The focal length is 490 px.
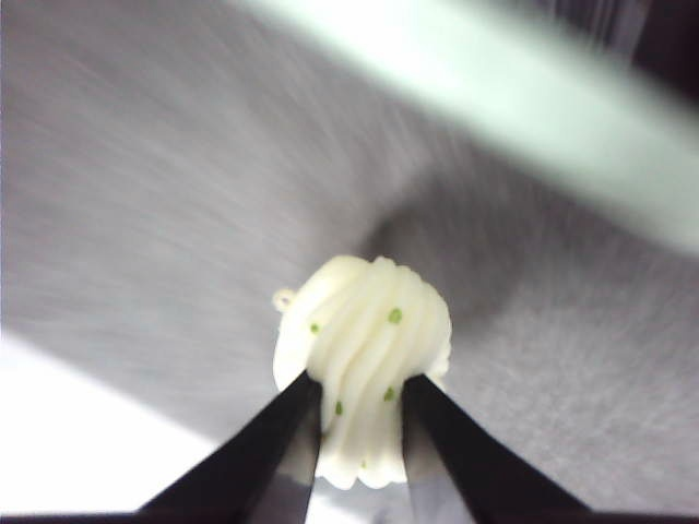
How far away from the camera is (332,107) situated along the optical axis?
157 millimetres

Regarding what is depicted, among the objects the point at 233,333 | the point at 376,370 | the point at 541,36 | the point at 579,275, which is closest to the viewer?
the point at 376,370

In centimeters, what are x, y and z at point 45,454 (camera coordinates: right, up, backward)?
(-13.1, -8.2, -20.7)

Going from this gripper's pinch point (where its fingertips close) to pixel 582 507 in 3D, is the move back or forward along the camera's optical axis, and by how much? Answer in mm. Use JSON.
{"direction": "back", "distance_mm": 56}

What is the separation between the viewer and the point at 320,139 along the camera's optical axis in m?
0.160

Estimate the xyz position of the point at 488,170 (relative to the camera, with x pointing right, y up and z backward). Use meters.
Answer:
(0.041, 0.028, -0.155)

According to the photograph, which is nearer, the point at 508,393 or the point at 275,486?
the point at 275,486

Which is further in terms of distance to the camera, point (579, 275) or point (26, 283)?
point (26, 283)

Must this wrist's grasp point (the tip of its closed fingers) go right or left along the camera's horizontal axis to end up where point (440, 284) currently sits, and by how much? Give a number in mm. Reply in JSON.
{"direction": "right", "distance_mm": 27}

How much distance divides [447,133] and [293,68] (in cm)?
5.2

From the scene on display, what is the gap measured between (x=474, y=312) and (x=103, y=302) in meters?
0.137

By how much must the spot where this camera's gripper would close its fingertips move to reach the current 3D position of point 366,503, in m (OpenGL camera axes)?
(0.002, -0.066, -0.071)

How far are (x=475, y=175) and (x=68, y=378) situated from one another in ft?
0.573

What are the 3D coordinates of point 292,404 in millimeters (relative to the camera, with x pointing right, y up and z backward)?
(-13, -29, -98)

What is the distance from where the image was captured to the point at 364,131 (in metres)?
0.157

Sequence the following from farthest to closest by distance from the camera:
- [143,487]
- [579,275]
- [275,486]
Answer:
[143,487]
[579,275]
[275,486]

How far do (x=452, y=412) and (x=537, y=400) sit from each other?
0.096 m

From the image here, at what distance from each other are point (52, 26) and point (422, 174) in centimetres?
13.1

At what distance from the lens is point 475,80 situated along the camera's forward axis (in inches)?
5.75

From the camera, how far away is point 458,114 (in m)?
0.150

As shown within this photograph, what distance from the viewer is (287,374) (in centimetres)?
12.4

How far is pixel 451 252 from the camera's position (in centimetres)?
16.5

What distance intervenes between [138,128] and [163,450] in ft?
0.411

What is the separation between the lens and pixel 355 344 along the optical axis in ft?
0.361

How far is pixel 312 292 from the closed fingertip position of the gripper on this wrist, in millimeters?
25

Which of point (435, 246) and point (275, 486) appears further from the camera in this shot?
point (435, 246)

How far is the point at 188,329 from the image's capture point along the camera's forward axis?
18.5cm
